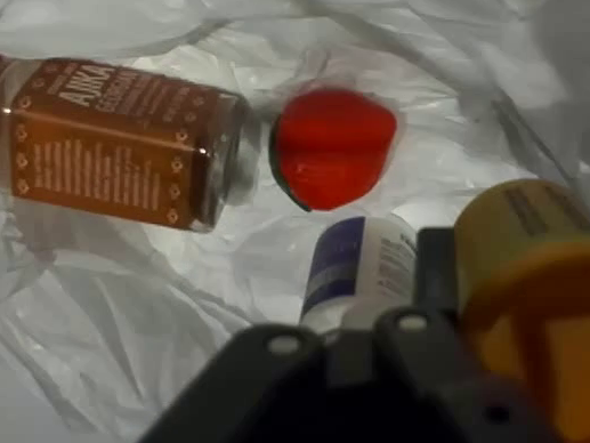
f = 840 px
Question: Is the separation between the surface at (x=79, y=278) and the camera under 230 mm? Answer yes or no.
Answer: no

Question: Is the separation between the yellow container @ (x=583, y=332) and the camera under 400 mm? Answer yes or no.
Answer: yes

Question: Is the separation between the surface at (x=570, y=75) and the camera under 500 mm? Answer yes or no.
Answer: yes

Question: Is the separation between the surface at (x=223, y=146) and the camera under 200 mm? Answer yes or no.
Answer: no

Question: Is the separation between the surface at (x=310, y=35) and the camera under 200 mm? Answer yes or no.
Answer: no

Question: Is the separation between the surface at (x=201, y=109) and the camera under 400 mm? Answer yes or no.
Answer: yes

